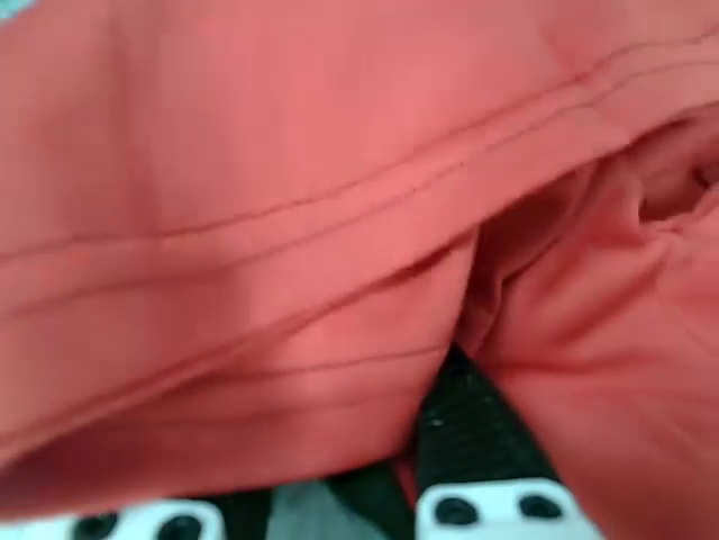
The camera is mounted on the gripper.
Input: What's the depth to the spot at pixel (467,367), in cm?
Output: roughly 10.8 cm
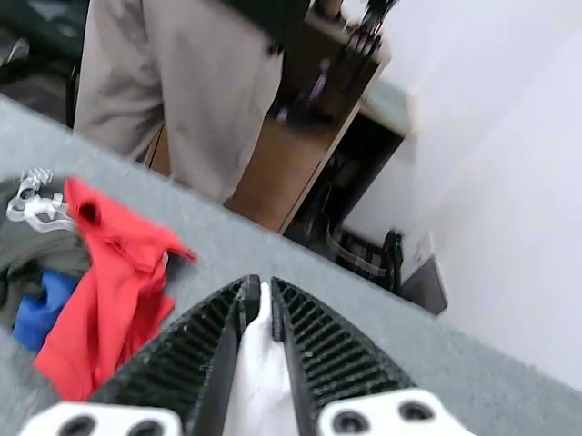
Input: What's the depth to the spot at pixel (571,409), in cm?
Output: roughly 58.3 cm
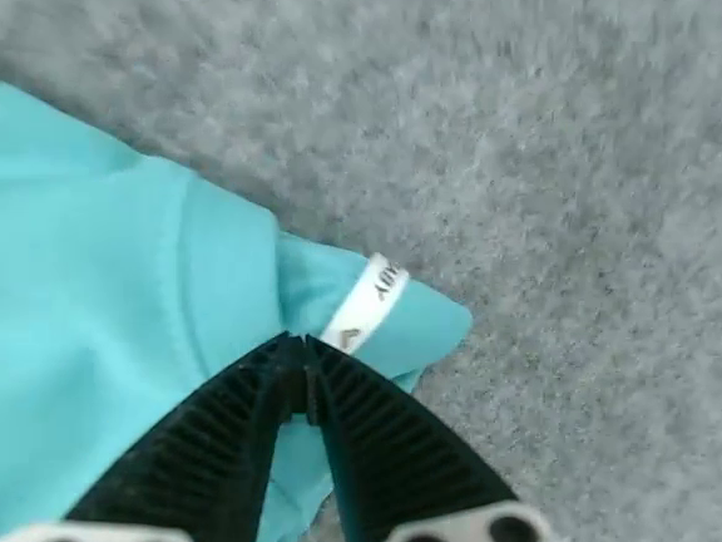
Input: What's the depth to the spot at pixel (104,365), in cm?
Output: roughly 13.0 cm
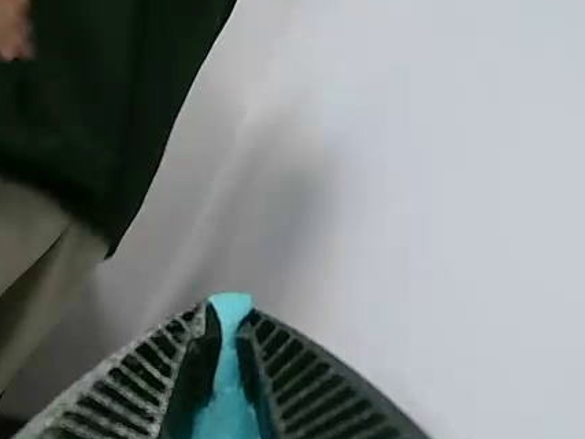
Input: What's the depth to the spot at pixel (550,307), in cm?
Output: roughly 53.7 cm
